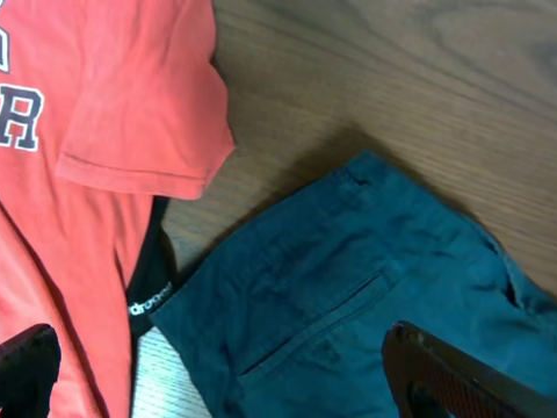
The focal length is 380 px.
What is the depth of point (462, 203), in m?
0.327
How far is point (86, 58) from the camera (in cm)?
28.6
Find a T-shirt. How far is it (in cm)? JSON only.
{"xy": [37, 106], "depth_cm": 29.2}
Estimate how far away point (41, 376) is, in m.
0.086
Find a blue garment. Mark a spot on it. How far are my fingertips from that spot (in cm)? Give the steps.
Where the fingertips would meet: pixel (219, 343), depth ≈ 9.5 cm
Blue garment: pixel (360, 257), depth ≈ 28.5 cm
Forward = object depth - fingertip depth = 28.5 - 9.5 = 19.0 cm
Right of the fingertips ≈ 10.5 cm
Down from the fingertips ≈ 0.2 cm
Total distance = √(forward² + right² + down²) = √(19.0² + 10.5² + 0.2²) = 21.7 cm
